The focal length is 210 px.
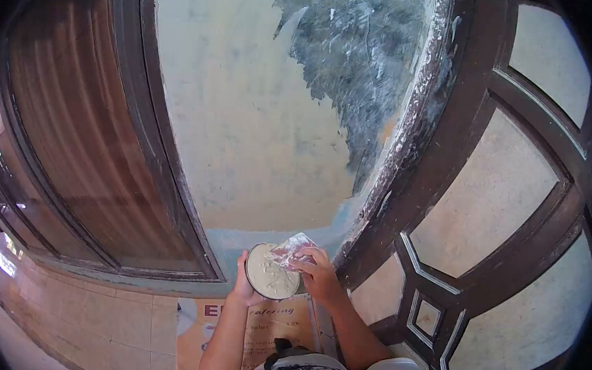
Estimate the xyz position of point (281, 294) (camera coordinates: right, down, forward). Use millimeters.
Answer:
(-30, 251, 440)

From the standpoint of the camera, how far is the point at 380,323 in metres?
0.70

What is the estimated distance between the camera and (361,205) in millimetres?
742

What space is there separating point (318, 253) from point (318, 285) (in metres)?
0.07

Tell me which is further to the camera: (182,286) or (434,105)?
(182,286)

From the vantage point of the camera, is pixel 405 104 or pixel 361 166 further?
pixel 361 166

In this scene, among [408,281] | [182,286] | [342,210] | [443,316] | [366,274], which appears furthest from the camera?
[182,286]

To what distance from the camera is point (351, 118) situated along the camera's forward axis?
0.48m

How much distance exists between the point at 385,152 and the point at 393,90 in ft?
0.64

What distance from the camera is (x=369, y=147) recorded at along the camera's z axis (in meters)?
0.56

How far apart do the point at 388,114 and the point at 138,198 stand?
1176mm

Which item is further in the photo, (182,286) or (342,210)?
(182,286)

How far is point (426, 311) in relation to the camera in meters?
0.47

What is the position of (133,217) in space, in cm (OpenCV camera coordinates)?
(-93.9, 18.1, 95.4)

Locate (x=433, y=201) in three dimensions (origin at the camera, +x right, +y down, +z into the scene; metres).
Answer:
(0.396, 0.045, 0.517)

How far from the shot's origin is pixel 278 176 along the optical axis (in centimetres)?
58.6

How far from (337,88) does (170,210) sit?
24.80 inches

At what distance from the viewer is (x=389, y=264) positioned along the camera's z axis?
0.71m

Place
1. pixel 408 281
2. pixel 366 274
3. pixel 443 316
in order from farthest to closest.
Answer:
pixel 366 274 > pixel 408 281 > pixel 443 316

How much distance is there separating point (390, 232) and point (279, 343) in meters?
1.08

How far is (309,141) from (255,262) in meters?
0.32

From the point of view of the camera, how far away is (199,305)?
1262 millimetres

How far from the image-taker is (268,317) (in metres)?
1.28
